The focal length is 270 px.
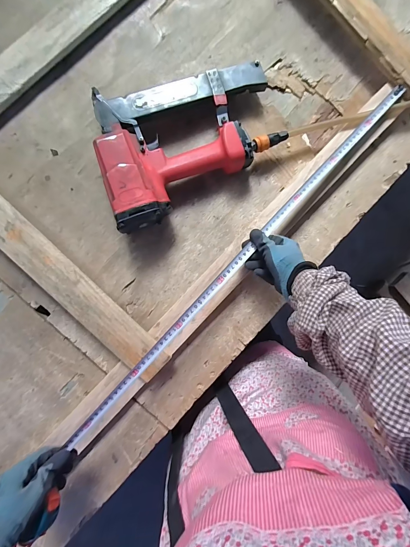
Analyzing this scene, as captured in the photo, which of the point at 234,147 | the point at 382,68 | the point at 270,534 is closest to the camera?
the point at 270,534

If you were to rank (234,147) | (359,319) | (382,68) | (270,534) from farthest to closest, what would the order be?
(382,68) > (234,147) > (359,319) > (270,534)

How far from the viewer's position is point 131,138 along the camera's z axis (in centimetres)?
43.5

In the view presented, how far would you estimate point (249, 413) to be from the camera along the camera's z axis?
43.6 centimetres

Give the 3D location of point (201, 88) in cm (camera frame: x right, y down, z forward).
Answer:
(-0.6, -31.6, 45.6)

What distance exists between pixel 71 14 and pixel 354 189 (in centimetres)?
59.6

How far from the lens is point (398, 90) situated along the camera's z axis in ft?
1.604

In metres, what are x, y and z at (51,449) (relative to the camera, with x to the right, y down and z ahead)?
(-0.217, 0.249, 0.376)

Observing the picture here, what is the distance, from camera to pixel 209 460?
14.41 inches

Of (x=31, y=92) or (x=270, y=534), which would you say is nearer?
(x=270, y=534)

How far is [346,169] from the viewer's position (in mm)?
502

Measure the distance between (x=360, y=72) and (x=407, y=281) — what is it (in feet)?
2.871

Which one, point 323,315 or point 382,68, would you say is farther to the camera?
point 382,68

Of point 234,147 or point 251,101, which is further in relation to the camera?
point 251,101

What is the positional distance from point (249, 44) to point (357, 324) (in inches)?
21.09

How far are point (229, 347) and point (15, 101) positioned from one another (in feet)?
1.868

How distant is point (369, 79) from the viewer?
0.520 m

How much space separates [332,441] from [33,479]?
0.386m

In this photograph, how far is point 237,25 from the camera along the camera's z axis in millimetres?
496

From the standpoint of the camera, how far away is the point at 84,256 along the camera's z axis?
475 millimetres

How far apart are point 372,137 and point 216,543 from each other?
62.9cm

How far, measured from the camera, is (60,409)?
1.525 ft

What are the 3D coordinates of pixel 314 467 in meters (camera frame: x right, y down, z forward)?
(0.119, 0.211, 0.289)
